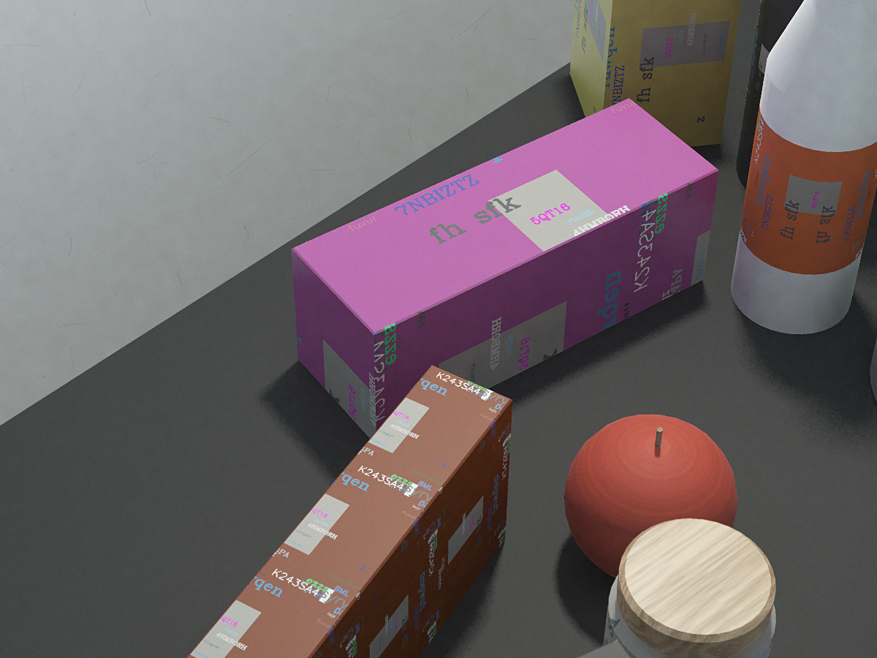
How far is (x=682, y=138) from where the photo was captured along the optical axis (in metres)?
1.03

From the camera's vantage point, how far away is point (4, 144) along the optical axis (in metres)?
1.31

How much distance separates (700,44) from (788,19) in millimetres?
72

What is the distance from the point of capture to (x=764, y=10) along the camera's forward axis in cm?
94.4

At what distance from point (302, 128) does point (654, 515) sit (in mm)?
827

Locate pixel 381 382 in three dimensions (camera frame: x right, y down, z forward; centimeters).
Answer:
(-2.5, 2.4, 85.1)

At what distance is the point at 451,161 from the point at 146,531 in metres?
0.29

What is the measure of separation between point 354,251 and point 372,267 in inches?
0.54

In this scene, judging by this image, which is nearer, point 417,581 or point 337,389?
point 417,581

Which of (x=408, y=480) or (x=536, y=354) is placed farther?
(x=536, y=354)

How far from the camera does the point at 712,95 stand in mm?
1013

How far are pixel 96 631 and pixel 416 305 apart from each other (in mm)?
196

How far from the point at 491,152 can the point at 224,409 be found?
23.2 cm

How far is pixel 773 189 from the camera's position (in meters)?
0.88

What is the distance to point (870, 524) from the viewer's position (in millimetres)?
848

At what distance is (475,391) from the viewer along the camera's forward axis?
0.78 m

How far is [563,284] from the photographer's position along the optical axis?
889 millimetres

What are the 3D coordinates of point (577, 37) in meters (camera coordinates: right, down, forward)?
(0.077, -0.161, 1.051)

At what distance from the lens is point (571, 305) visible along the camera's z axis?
0.90m

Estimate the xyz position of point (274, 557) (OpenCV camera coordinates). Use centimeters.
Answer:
(-6.2, 8.6, 71.5)
